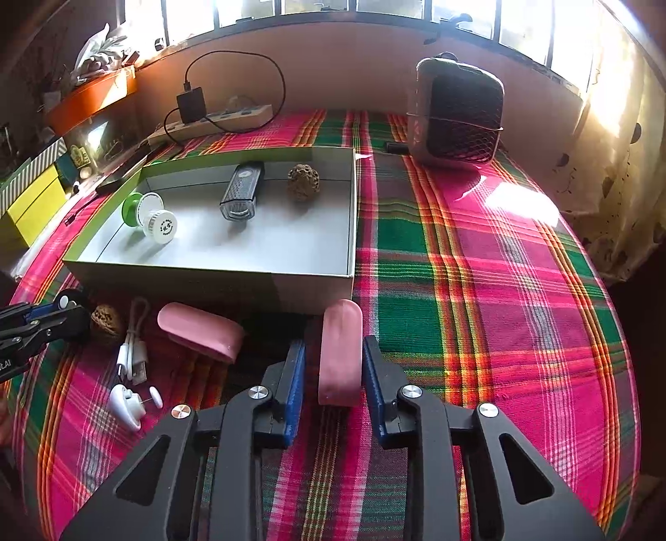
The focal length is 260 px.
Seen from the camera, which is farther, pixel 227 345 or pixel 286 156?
pixel 286 156

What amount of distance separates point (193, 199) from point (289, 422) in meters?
0.230

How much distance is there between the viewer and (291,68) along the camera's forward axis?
14.51 inches

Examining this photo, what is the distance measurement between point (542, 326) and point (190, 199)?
0.322m

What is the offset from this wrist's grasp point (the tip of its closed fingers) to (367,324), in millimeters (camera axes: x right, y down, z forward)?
(19, -11, 9)

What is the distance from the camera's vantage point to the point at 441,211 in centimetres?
20.6

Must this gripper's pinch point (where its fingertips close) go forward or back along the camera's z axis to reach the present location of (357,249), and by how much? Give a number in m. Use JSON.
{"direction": "forward", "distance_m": 0.046}

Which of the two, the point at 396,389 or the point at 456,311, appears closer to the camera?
the point at 396,389

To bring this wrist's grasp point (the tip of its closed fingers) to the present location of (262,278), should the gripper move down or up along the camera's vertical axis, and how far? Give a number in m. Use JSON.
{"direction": "up", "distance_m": 0.037}

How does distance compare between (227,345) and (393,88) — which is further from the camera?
(393,88)

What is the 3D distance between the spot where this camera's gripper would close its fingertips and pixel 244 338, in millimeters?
49

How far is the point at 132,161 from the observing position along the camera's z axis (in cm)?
30.3

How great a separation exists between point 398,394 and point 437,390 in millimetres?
52

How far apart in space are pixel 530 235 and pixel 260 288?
0.245 m

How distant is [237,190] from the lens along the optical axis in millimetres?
181

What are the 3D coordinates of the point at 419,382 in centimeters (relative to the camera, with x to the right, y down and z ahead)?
(4.5, 5.2, 11.6)

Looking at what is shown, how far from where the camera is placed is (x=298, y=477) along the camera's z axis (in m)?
0.088

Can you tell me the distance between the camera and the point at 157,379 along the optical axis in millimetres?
114

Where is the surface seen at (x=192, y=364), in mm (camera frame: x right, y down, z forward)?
(-76, 47, 121)

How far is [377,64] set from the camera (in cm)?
34.5

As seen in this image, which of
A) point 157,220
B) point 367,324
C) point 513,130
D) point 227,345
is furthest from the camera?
point 513,130

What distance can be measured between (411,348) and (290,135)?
0.329 metres

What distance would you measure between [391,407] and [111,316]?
0.537ft

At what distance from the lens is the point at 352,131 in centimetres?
34.0

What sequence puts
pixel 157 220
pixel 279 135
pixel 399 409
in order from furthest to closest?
1. pixel 279 135
2. pixel 157 220
3. pixel 399 409

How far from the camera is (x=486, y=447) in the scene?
0.049 m

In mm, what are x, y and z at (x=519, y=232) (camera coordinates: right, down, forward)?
(181, -45, 195)
